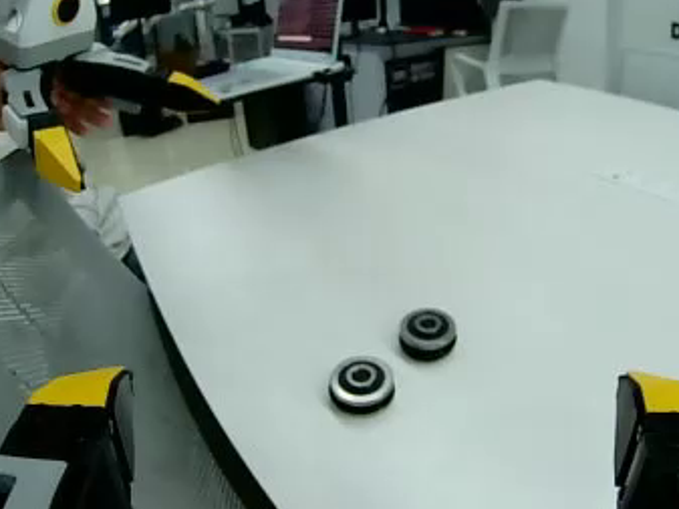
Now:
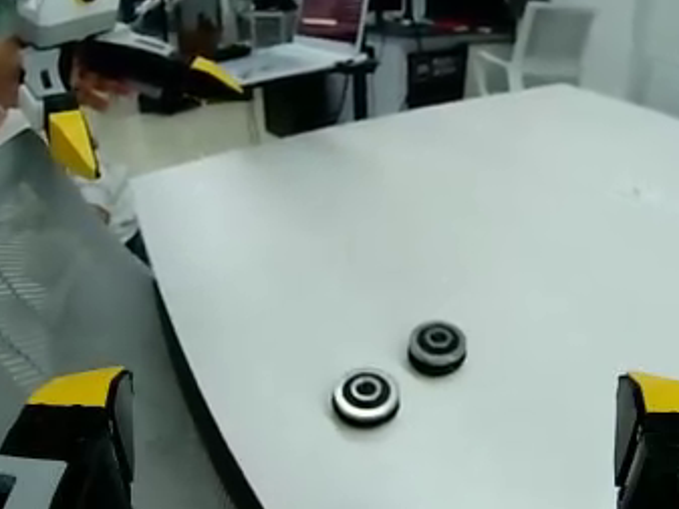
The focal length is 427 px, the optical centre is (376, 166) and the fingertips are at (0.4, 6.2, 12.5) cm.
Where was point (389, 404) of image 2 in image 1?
[384, 390]
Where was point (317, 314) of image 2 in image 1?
[308, 311]
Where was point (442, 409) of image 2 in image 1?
[436, 392]
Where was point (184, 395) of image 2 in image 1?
[185, 399]
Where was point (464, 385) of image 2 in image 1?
[457, 368]
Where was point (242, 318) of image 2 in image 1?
[236, 320]
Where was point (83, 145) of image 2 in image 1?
[69, 161]
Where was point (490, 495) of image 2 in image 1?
[489, 474]
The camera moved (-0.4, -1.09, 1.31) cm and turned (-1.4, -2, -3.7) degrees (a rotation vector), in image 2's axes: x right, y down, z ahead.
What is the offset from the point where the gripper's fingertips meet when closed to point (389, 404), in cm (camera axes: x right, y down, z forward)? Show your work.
Same point in image 1: (384, 390)
Lens distortion: too large to triangulate
Depth ~ 23.5 cm
Right of the camera ~ 0.8 cm
Down from the camera ~ 14.7 cm
From the fingertips = (right, down, depth) - fingertips = (0.8, 14.7, 23.5) - (0.4, 6.2, 12.5) = (0.4, 8.5, 11.0) cm
Would closing now pinch that exact spot? no
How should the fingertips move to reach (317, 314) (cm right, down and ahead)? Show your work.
Same point in image 1: (308, 311)
Lens distortion: small
Corrected for the turn = (308, 311) rotated by (1.4, 2, 3.7) degrees = (315, 295)
Shift in y = 295 - 314 = -19 px
Pixels from centre = 295 - 166 = 129 px
Depth = (focal length * move down - pixels from centre * move ahead) / shift = (427 * (-1.09) - 129 * 1.31) / (-19) = (-465.43 - 168.99) / (-19) = -634.42 / (-19) = 33.4 cm
Right of the camera ~ -4.8 cm
Down from the camera ~ 12.2 cm
From the fingertips = (right, down, depth) - fingertips = (-4.8, 12.2, 33.4) - (0.4, 6.2, 12.5) = (-5.2, 6.0, 20.9) cm
Would closing now pinch that exact spot? no
